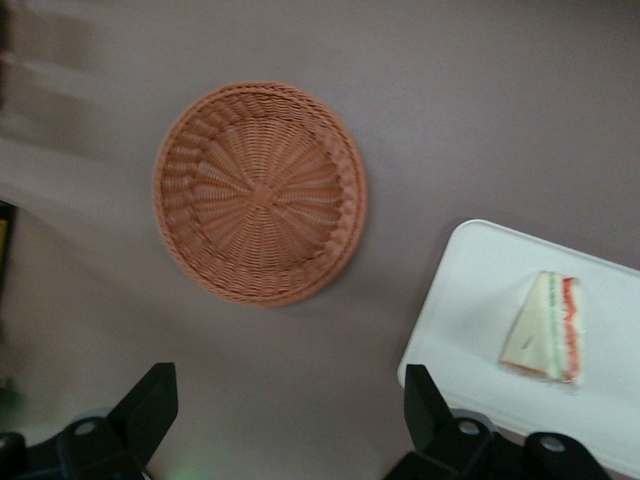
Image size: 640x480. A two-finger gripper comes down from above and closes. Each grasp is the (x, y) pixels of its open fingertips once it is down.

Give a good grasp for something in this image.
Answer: [[530, 339], [583, 344]]

